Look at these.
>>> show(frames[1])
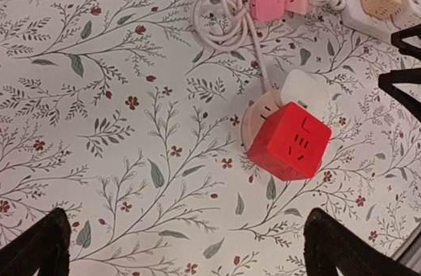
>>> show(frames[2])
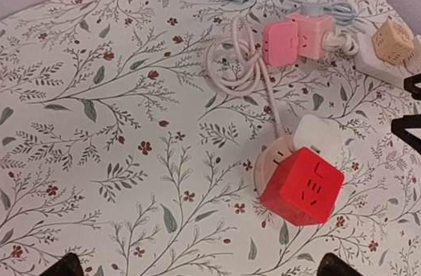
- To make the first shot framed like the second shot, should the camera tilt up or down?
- Up
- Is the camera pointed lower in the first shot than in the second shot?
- Yes
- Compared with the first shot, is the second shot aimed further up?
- Yes
